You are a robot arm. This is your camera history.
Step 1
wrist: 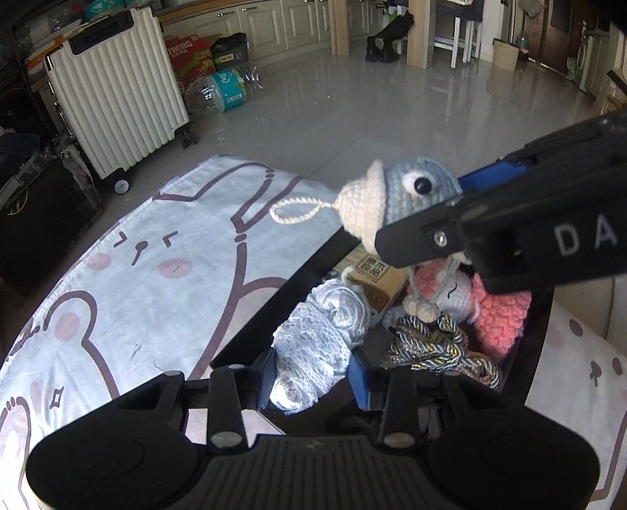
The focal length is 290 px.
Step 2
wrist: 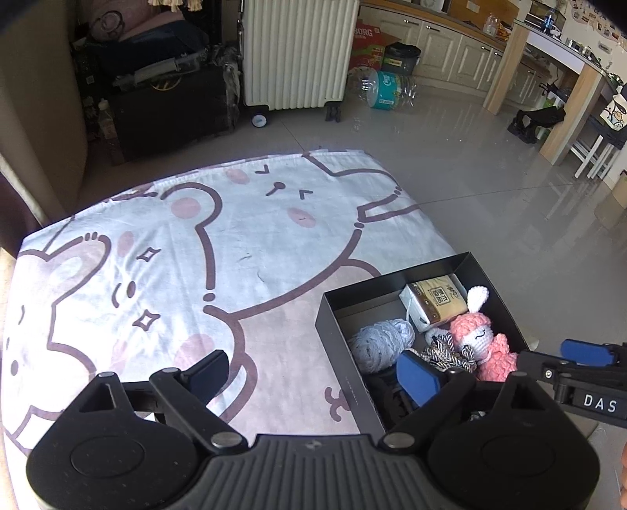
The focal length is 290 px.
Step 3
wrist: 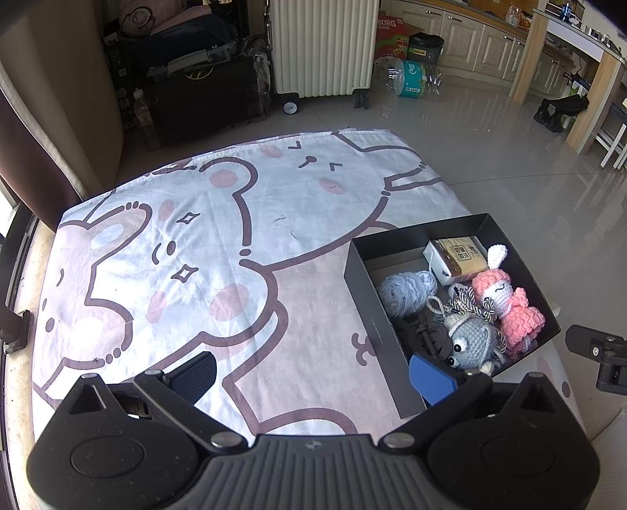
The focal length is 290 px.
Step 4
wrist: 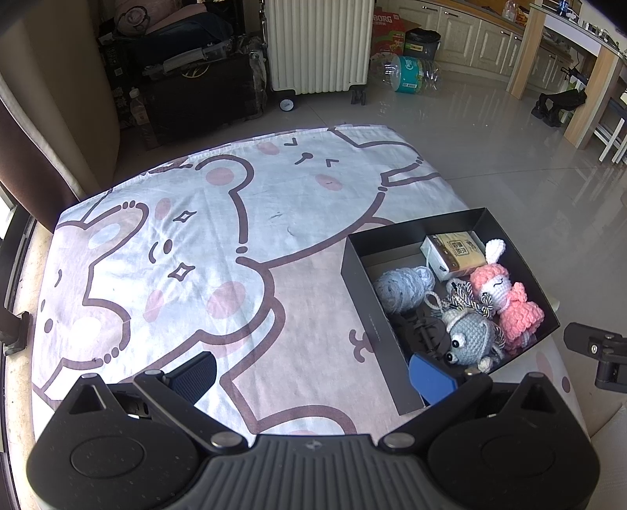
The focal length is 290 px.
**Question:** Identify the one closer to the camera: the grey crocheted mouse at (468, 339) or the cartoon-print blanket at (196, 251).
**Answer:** The grey crocheted mouse

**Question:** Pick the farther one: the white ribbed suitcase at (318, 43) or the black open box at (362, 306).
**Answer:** The white ribbed suitcase

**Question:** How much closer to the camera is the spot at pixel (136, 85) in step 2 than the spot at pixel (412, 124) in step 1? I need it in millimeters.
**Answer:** 234 mm

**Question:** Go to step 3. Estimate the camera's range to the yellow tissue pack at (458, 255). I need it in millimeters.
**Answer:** 318 mm

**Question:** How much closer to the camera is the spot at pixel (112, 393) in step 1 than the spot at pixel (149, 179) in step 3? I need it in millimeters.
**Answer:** 218 mm

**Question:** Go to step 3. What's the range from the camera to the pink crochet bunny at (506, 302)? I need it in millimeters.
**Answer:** 275 mm

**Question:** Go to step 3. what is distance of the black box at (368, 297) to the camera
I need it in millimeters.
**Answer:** 277 mm

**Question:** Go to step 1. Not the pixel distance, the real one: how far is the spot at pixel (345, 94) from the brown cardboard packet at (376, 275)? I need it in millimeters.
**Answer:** 1052 mm

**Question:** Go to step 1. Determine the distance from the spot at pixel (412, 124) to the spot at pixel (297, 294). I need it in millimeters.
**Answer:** 858 mm

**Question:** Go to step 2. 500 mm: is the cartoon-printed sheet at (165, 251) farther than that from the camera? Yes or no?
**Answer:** No

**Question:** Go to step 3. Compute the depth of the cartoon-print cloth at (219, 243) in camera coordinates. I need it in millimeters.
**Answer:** 369 mm

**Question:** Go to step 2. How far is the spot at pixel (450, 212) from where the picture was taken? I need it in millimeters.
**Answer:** 735 mm

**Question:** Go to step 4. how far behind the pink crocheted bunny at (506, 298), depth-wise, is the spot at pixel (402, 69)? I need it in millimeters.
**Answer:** 616 mm

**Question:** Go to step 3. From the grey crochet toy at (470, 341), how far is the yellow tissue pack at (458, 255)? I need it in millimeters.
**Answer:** 125 mm

